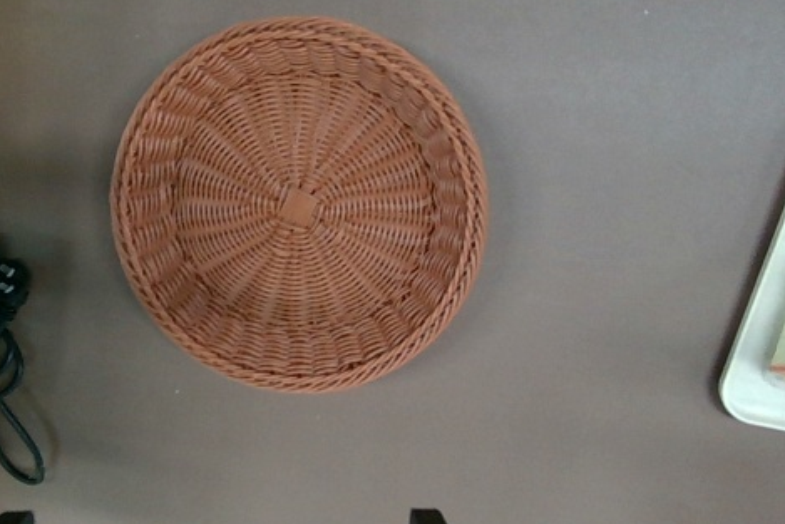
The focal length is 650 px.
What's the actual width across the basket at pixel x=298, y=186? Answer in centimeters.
29.0 cm
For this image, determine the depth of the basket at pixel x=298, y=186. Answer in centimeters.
53.2 cm
